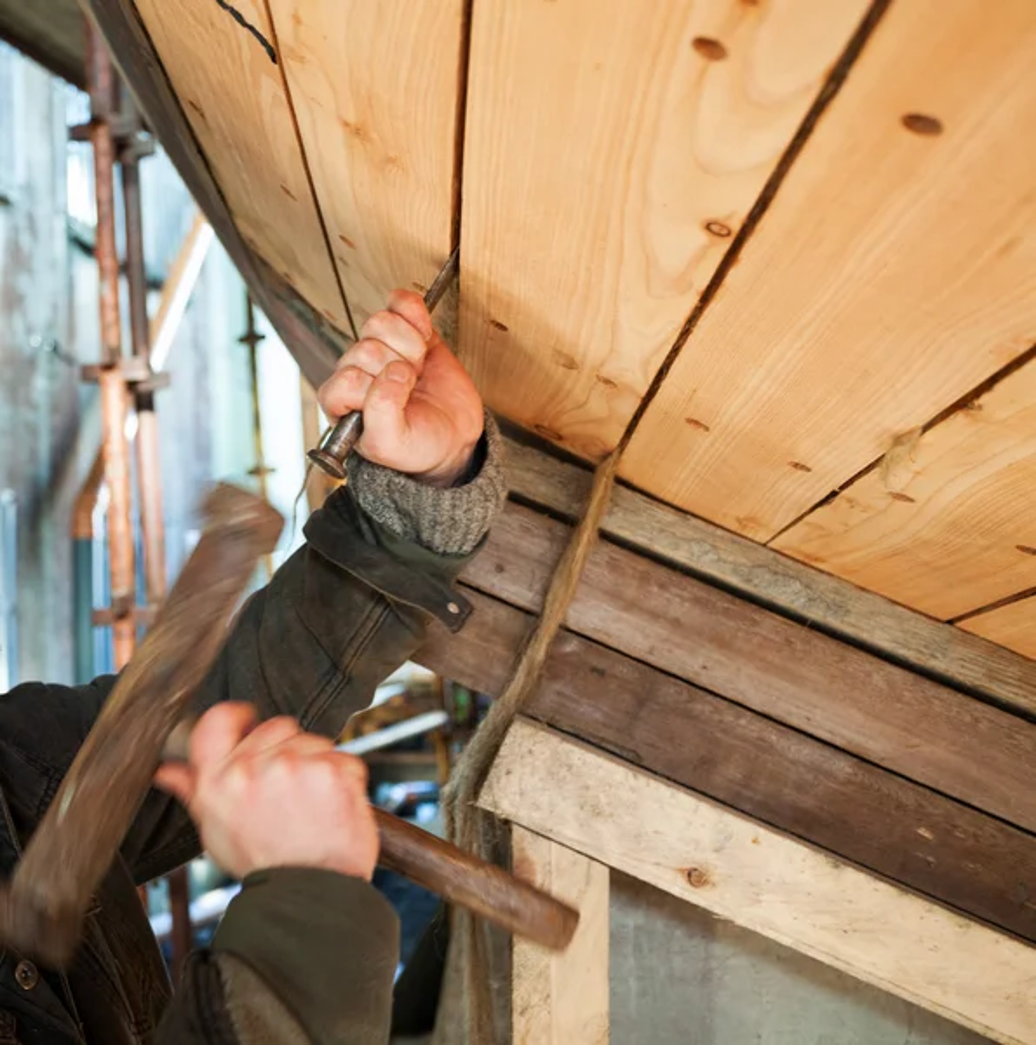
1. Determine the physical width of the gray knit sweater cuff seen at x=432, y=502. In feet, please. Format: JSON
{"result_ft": 0.4}
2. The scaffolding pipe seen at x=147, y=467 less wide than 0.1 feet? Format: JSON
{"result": false}
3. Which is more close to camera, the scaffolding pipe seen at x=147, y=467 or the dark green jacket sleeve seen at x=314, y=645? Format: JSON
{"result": "dark green jacket sleeve"}
